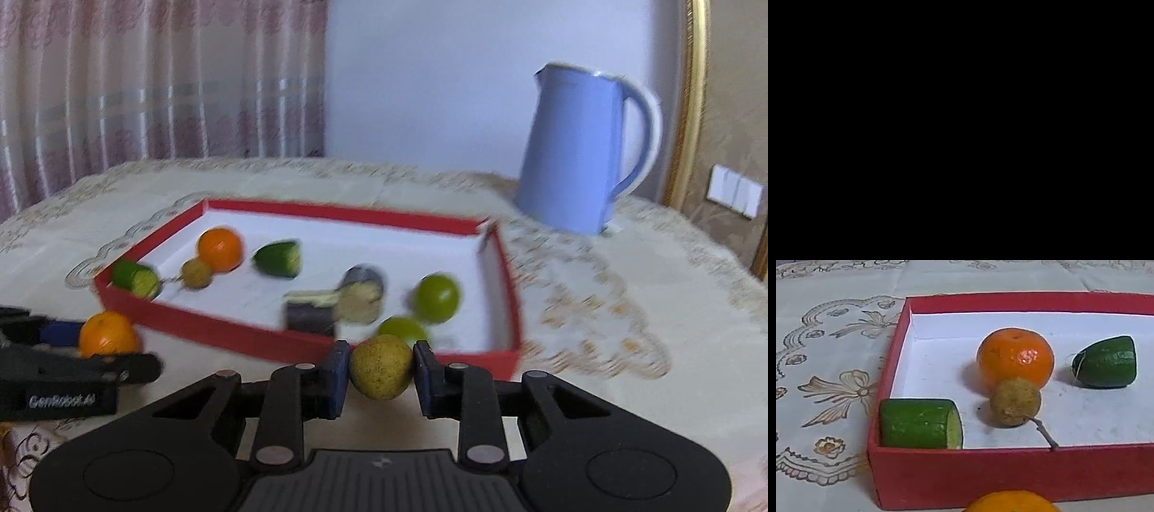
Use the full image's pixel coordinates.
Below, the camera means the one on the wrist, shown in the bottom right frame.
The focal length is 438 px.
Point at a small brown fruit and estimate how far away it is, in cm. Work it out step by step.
Location: (1016, 402)
Endpoints: (988, 408), (1041, 398)
Size in the image = √((1041 - 988)² + (408 - 398)²) = 54 px
True size ≈ 2.8 cm
Distance = focal length × true size / size in the image = 438 × 2.8 / 54 = 22.7 cm
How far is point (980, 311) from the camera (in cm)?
31.7
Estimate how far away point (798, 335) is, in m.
0.329
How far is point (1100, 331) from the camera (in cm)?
33.6
